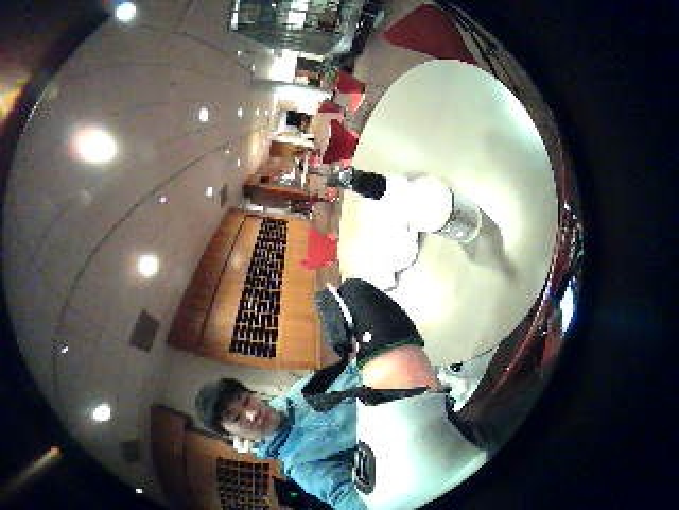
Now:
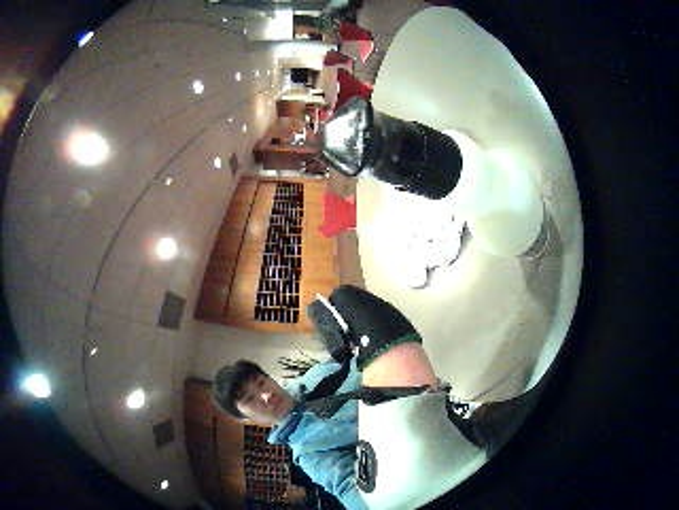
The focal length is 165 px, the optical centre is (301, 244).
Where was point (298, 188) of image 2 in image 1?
[282, 224]
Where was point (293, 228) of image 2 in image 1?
[275, 262]
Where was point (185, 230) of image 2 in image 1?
[170, 251]
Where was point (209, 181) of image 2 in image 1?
[199, 208]
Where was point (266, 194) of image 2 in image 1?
[251, 228]
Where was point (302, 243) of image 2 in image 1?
[283, 277]
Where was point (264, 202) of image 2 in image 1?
[248, 236]
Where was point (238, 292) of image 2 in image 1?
[215, 322]
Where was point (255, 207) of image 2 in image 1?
[239, 239]
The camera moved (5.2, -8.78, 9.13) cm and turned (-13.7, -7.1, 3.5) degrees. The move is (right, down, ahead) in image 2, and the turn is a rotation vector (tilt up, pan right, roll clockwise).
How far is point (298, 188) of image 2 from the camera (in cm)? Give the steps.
Match in image 1: (282, 224)
Lens distortion: small
Without the rotation = (282, 224) rotated by (13.7, 7.1, -3.5) degrees = (300, 183)
Disparity in y = 183 - 188 = -5 px, too small to triangulate
Depth ≈ 394.4 cm
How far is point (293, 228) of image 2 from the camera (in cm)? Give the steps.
Match in image 1: (275, 262)
Lens distortion: small
Without the rotation = (275, 262) rotated by (13.7, 7.1, -3.5) degrees = (296, 223)
Disparity in y = 223 - 228 = -5 px, too small to triangulate
Depth ≈ 341.1 cm
